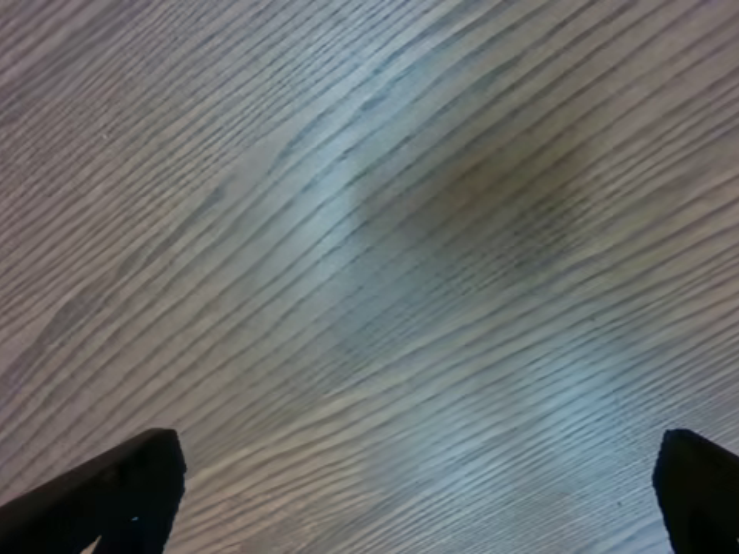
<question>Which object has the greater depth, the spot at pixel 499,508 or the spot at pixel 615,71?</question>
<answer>spot at pixel 499,508</answer>
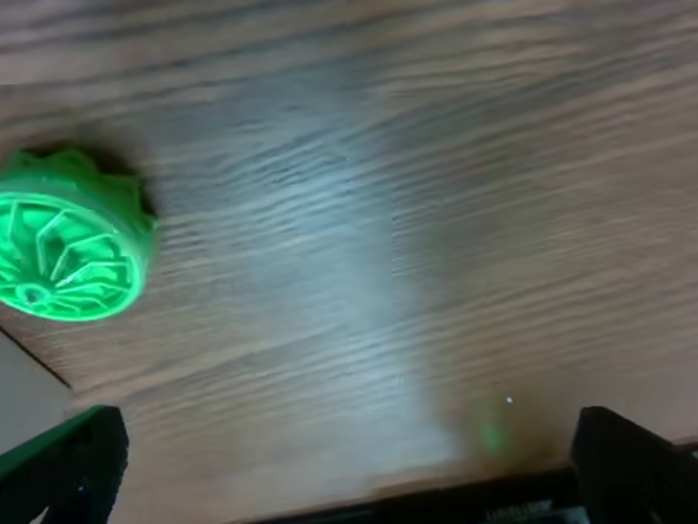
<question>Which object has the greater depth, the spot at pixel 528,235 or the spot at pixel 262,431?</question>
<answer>spot at pixel 262,431</answer>
